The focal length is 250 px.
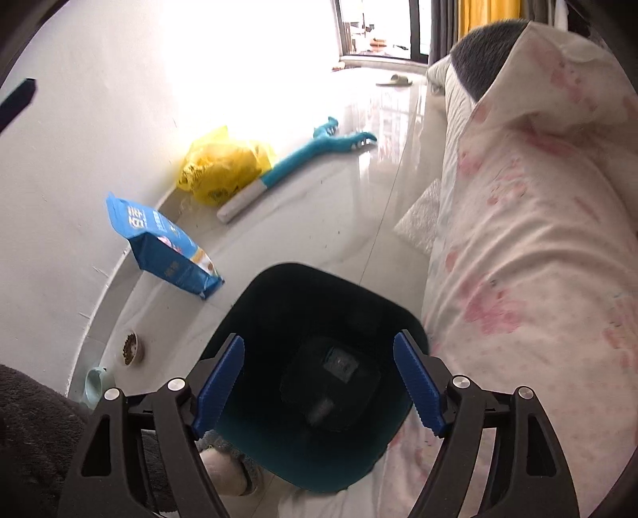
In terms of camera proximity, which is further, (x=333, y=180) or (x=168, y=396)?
(x=333, y=180)

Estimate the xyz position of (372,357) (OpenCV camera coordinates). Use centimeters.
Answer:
(10.9, 17.9, 46.3)

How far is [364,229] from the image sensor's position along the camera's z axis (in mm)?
647

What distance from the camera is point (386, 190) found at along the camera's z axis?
70.9 cm

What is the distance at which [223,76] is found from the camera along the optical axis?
2.333 ft

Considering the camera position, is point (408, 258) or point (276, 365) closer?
point (276, 365)

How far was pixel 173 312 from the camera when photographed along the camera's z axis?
610 millimetres

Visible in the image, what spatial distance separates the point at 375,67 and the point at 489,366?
2104mm

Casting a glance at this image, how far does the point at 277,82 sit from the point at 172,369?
1.365 metres

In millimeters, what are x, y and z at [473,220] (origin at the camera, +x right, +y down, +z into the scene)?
(147, -46, 196)

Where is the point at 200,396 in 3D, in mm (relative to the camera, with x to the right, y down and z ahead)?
(-40, 44, 69)

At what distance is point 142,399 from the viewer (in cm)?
6.2

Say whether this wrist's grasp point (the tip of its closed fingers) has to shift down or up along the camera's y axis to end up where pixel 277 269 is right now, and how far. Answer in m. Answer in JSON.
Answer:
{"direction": "up", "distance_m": 0.035}

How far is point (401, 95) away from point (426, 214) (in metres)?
0.938

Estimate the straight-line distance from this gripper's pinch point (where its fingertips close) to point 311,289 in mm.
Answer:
166

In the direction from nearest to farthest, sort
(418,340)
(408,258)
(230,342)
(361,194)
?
1. (230,342)
2. (418,340)
3. (408,258)
4. (361,194)

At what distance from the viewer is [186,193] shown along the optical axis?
77.6 centimetres

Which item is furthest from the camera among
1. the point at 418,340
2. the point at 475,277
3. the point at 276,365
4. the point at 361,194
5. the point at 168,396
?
the point at 361,194

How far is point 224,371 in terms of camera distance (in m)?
0.090

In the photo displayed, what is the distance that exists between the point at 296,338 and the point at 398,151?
2.450 feet

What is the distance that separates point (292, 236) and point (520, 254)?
594 millimetres

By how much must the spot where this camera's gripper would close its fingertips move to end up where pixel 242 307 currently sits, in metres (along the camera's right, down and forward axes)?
(-0.090, 0.010, 0.148)

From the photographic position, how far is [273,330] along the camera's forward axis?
36.6cm

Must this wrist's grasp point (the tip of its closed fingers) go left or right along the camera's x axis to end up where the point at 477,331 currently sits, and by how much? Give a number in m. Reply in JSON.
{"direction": "right", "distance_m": 0.104}

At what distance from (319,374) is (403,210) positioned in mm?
493

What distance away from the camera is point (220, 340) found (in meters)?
0.260
